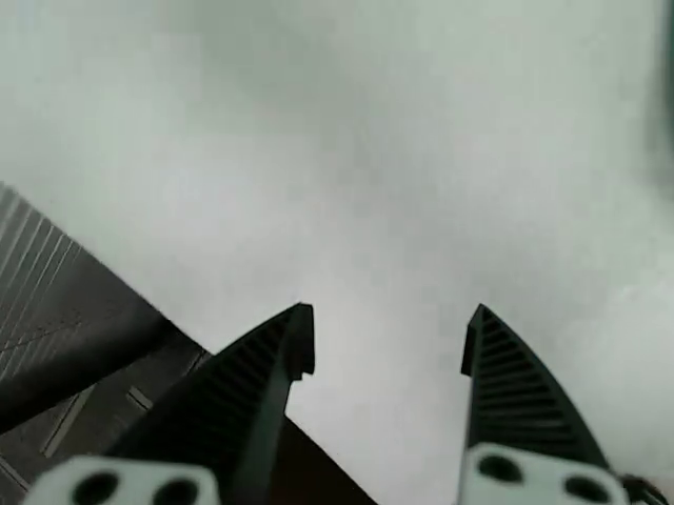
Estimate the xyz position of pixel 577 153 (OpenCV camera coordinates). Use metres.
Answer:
(0.092, -0.039, 0.182)

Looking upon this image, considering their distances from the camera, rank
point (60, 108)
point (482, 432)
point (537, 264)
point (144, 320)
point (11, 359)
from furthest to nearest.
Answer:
point (144, 320), point (11, 359), point (60, 108), point (537, 264), point (482, 432)

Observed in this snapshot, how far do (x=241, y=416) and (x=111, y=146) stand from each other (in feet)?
0.616

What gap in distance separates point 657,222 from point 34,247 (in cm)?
68.5

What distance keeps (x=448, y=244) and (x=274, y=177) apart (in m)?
0.082

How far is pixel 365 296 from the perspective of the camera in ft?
0.697

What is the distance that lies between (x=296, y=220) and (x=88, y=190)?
0.110m

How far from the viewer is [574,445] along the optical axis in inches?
3.14

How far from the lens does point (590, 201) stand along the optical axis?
18.4cm

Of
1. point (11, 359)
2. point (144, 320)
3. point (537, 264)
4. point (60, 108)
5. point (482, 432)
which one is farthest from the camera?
point (144, 320)

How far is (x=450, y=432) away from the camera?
212mm

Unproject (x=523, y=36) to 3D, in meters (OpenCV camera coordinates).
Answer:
(0.071, -0.083, 0.182)

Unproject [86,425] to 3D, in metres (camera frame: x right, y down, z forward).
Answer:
(-0.606, 0.417, 1.159)

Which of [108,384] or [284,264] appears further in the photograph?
[108,384]

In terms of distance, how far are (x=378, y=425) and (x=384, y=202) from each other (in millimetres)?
103

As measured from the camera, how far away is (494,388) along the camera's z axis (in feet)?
0.310

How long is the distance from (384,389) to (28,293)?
0.645m

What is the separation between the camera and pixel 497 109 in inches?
7.40

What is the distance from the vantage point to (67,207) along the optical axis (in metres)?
0.244

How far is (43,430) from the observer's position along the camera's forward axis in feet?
3.943

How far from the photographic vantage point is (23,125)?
243 mm

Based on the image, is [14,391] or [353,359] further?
[14,391]
